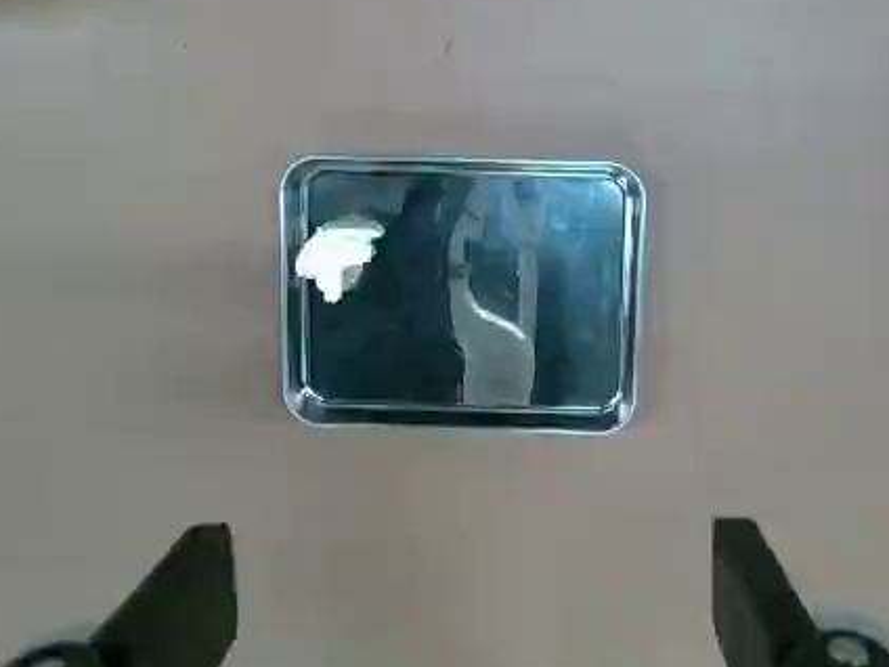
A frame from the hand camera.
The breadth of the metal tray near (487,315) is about 27.0 cm.
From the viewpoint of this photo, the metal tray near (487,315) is 61.2 cm away.
